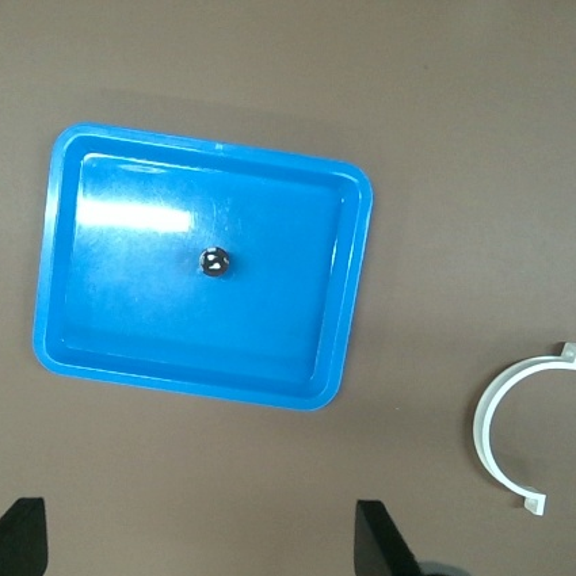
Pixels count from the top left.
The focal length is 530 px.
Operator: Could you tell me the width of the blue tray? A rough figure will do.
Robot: 0.34 m
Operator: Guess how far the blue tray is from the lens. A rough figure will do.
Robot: 0.57 m
